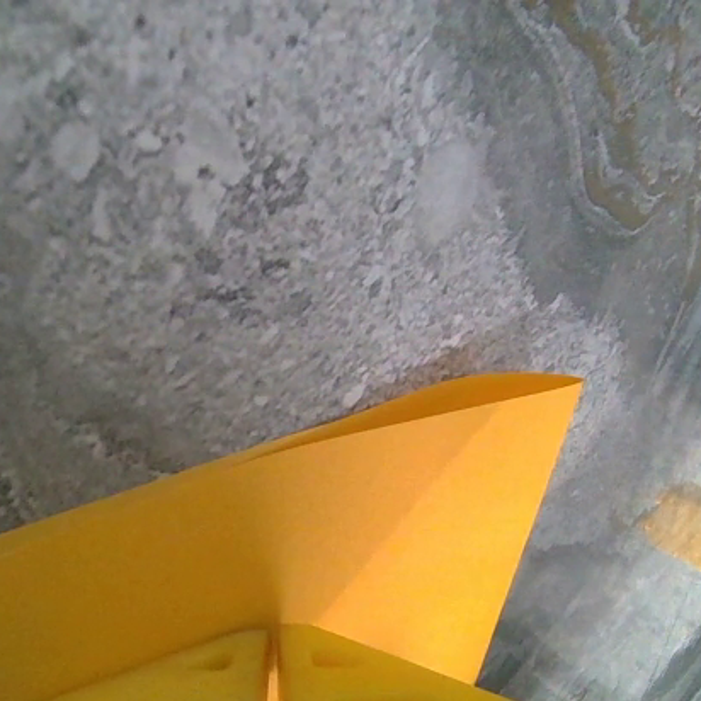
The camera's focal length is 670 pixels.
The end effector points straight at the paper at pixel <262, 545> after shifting 0 inches to the left and 1 inch up.
